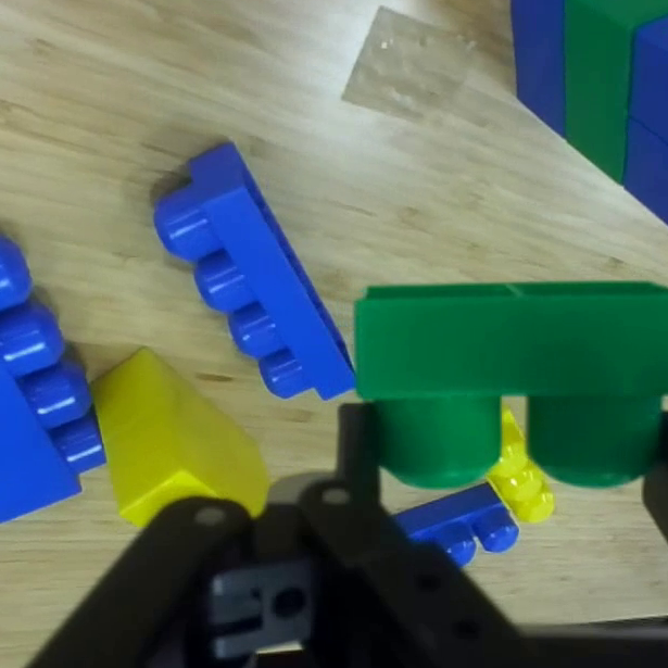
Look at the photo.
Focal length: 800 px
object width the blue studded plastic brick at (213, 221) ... 4.0cm.
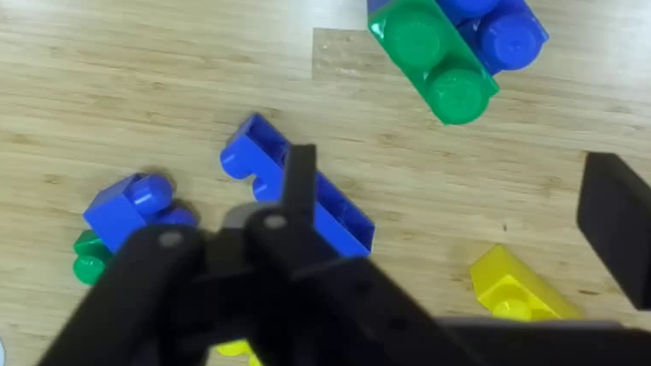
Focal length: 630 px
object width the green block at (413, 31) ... 3.0cm.
